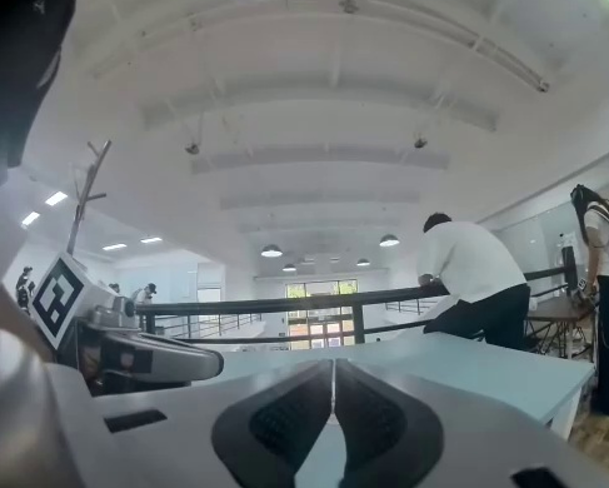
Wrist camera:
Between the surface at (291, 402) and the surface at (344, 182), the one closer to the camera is the surface at (291, 402).
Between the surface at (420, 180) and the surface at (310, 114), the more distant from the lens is the surface at (420, 180).
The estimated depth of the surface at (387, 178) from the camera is 3.96 m.
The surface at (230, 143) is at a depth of 3.28 m.
